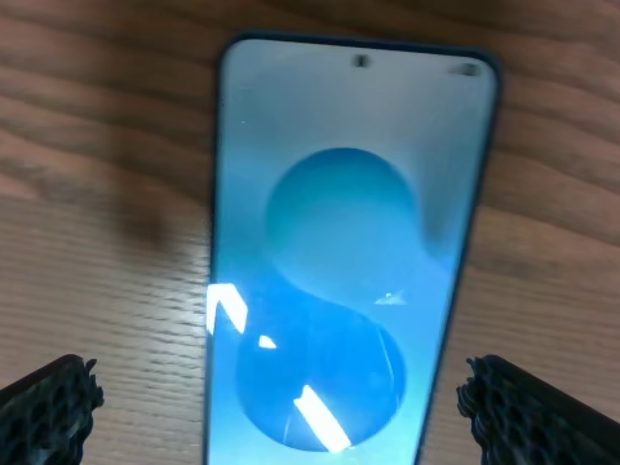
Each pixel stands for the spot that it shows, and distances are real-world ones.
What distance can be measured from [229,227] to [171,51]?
2.03 inches

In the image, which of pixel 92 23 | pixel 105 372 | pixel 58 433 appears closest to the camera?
pixel 58 433

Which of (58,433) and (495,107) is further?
(495,107)

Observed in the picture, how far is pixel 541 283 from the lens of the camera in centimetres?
14.1

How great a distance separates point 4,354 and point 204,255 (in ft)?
0.260

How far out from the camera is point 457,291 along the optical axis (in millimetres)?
140

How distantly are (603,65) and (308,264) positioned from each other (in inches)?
3.93

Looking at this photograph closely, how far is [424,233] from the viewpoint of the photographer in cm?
12.4

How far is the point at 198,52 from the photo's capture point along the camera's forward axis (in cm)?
11.4

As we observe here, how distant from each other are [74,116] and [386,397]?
0.422ft

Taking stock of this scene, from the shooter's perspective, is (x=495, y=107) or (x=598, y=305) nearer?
(x=495, y=107)

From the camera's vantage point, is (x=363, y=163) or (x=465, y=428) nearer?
(x=363, y=163)

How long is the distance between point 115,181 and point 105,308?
0.042 meters

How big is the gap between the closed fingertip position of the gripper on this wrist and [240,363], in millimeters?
40

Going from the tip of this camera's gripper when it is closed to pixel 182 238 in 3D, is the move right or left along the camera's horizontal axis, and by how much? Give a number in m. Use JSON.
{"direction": "left", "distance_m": 0.031}

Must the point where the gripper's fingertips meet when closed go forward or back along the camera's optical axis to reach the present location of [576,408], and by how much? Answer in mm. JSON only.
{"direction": "back", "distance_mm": 20}

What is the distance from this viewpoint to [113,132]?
0.385 feet

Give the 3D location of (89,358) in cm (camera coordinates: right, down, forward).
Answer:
(-7.5, 4.3, 13.7)

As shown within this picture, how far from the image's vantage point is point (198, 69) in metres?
0.115

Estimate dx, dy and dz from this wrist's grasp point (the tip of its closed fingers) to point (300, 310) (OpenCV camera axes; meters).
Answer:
(0.006, -0.010, 0.033)

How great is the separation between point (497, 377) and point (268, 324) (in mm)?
64

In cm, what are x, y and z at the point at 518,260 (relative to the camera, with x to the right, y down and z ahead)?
(6.6, 0.9, 13.8)

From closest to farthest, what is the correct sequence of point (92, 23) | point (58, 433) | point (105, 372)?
point (58, 433) < point (92, 23) < point (105, 372)

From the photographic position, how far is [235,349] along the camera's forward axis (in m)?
0.130

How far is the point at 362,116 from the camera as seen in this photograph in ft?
0.371

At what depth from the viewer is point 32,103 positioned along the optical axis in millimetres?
114

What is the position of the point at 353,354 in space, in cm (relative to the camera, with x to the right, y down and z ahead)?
(1.3, 3.8, 13.2)
